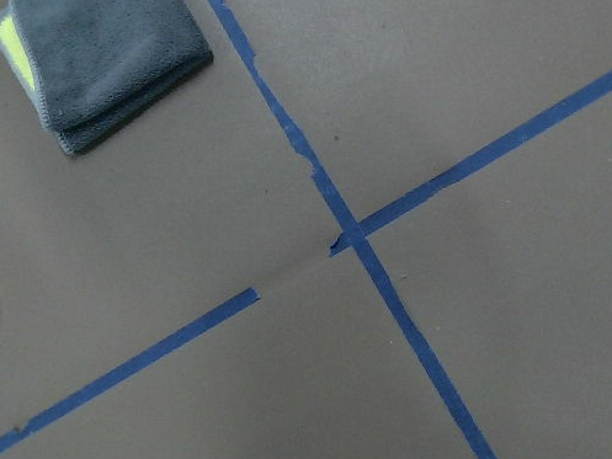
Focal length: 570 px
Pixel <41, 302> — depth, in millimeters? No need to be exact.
385 millimeters
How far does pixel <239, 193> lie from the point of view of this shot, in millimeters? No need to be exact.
365 millimeters
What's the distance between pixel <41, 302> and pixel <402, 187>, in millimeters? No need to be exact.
255 millimeters
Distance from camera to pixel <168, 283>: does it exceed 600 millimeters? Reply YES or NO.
NO
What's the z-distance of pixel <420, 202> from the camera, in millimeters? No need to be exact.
346 millimeters
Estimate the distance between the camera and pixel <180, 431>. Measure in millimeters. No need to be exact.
364 millimeters
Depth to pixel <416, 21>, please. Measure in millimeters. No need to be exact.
352 millimeters
